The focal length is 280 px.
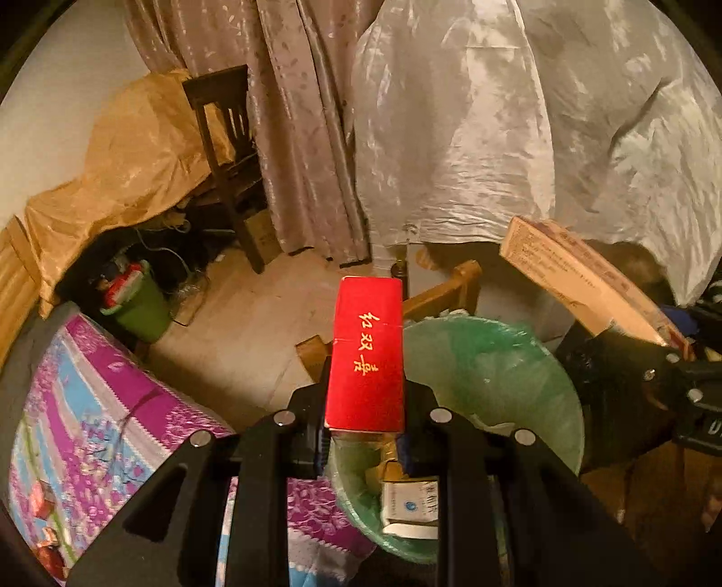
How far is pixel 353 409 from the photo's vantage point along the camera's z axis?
76 millimetres

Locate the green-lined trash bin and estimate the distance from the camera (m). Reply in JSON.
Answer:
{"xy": [532, 374], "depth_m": 0.262}

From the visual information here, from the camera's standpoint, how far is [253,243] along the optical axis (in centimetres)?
123.7

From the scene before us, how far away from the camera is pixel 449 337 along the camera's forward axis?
30.3cm

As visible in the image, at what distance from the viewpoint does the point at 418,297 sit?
34.4 cm

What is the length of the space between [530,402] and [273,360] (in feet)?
2.861

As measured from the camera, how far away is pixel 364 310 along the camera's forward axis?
96 millimetres

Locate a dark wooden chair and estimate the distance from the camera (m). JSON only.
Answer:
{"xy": [225, 149], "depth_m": 0.940}

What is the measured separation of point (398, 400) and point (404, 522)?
178mm

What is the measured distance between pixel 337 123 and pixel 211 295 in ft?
3.242

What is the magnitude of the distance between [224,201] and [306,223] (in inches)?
15.81

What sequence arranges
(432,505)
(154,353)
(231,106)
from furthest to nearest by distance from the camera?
1. (154,353)
2. (231,106)
3. (432,505)

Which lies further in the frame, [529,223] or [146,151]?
[146,151]

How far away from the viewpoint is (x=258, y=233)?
4.080ft

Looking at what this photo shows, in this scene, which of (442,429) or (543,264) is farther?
(543,264)

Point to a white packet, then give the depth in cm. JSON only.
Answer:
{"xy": [409, 505], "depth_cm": 19.1}

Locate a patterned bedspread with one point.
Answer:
(90, 429)

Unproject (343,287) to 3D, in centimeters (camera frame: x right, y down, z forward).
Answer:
(-0.7, -0.4, 10.2)

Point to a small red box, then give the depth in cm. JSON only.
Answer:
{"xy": [366, 356], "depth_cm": 8.6}

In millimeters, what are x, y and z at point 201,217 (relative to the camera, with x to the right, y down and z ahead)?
(-812, -407, 1177)

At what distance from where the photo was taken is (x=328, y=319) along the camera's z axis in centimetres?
105.4

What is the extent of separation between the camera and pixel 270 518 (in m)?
0.043

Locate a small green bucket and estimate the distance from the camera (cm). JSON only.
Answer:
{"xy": [140, 312], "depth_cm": 95.3}
